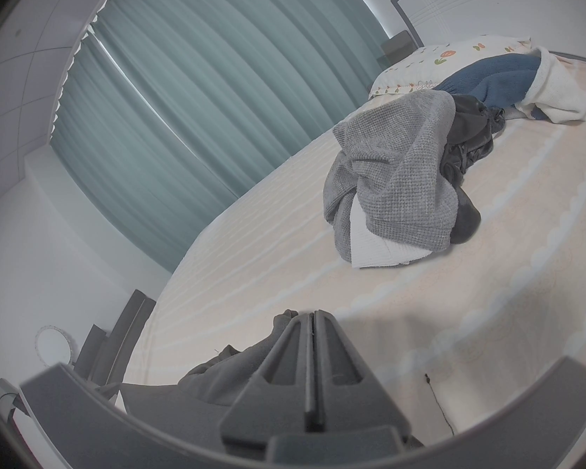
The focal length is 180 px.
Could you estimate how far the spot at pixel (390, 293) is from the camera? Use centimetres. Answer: 17.1 cm
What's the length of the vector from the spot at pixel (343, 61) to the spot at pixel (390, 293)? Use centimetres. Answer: 144.2 cm
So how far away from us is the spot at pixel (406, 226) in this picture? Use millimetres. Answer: 140 mm
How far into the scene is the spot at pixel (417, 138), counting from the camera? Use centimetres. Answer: 13.3 cm
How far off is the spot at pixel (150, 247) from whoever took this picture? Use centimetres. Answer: 189.7 cm
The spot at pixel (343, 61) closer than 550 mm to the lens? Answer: No
